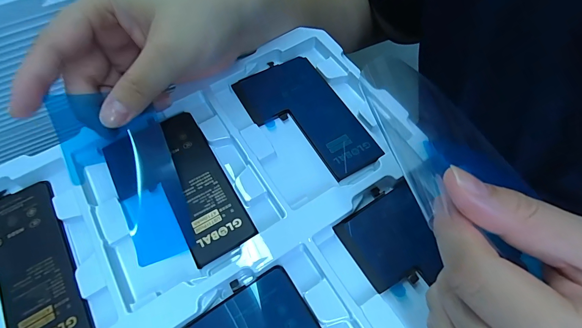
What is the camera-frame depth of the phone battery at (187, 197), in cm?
20.7
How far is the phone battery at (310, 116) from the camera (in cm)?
23.0
